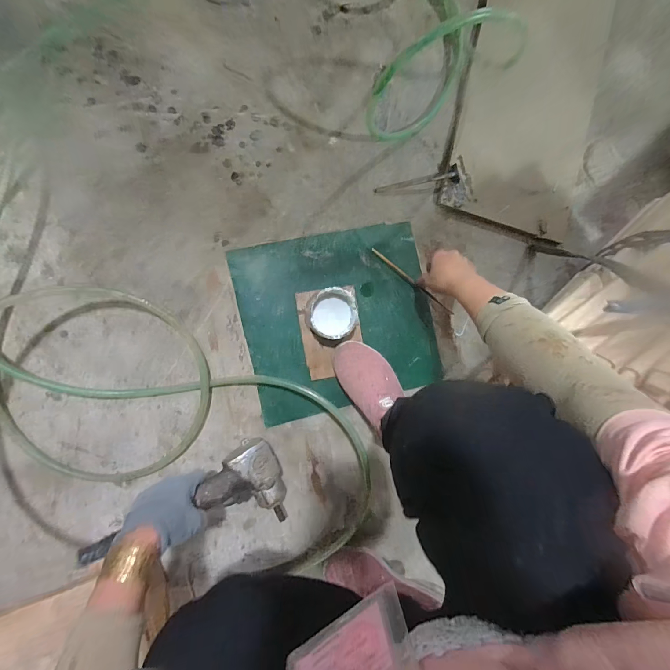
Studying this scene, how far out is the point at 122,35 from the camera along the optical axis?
1.774 feet

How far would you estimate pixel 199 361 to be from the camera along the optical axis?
542mm

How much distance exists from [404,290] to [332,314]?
6.27 inches

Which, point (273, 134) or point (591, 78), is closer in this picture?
point (273, 134)

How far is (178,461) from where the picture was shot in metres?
0.541

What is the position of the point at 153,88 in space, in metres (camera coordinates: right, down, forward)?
(-0.310, -0.422, 0.547)

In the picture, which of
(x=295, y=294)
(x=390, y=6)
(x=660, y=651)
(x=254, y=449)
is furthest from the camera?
(x=390, y=6)

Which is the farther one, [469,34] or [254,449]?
[469,34]

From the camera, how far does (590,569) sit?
0.167 meters

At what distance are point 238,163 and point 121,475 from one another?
0.566m

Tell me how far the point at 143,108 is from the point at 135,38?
0.123 meters

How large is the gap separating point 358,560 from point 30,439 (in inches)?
22.75

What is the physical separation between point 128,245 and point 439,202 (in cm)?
57.1

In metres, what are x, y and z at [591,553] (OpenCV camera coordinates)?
(0.137, 0.117, 0.170)

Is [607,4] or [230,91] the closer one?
[230,91]

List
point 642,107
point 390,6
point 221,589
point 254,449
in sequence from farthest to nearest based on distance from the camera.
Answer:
point 642,107, point 390,6, point 254,449, point 221,589

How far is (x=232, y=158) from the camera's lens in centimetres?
56.6

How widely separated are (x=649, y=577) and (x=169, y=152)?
725 millimetres

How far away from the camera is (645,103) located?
721 mm

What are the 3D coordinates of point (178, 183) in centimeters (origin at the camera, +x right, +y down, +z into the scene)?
(-27.1, -26.3, 55.4)

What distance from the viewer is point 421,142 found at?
0.634 metres

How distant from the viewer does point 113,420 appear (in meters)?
0.529

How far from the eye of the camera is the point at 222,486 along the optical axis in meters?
0.476
